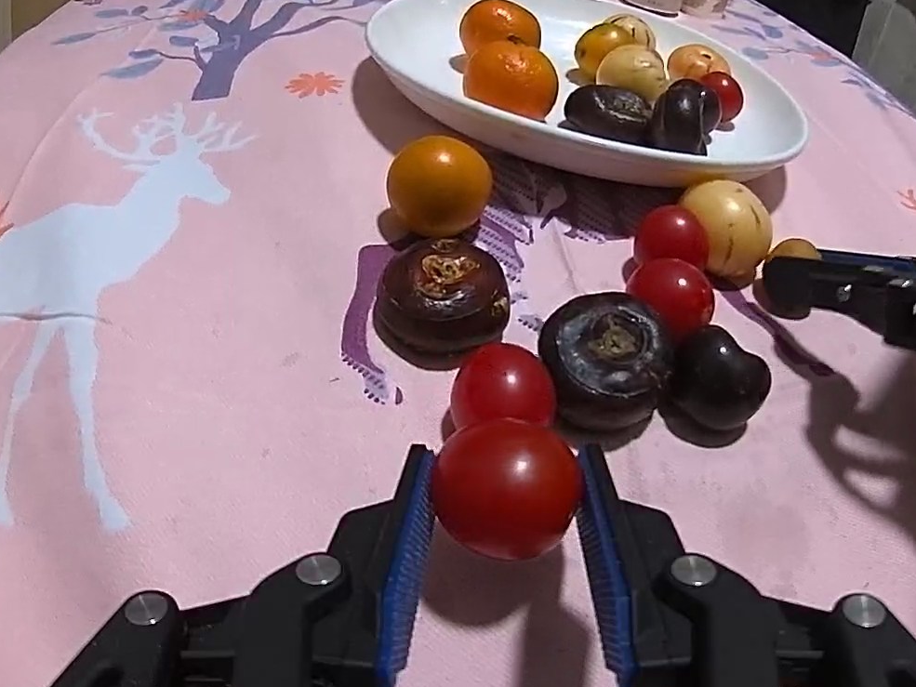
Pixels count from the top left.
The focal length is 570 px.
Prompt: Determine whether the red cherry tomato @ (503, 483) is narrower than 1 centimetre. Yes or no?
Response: No.

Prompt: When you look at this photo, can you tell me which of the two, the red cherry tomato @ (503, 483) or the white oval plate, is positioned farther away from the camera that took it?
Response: The white oval plate.

